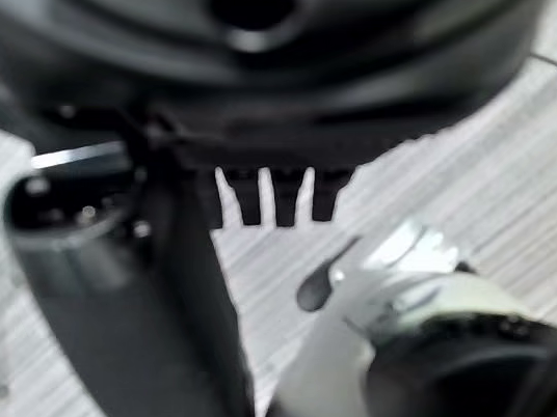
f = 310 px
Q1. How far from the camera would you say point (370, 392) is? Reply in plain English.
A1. The z-distance from the camera to point (370, 392) is 0.135 metres.

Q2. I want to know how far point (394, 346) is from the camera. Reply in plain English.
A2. As far as I can tell, point (394, 346) is 0.155 metres from the camera.

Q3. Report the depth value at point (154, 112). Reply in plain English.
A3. The distance from the camera to point (154, 112) is 0.060 metres.

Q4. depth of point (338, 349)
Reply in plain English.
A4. Point (338, 349) sits 0.171 metres from the camera.

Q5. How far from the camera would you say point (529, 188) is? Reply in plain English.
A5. Point (529, 188) lies at roughly 0.540 metres from the camera.

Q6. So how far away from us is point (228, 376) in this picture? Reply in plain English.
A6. Point (228, 376) sits 0.091 metres from the camera.

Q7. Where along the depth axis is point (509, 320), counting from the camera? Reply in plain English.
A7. In this image, the depth of point (509, 320) is roughly 0.144 metres.

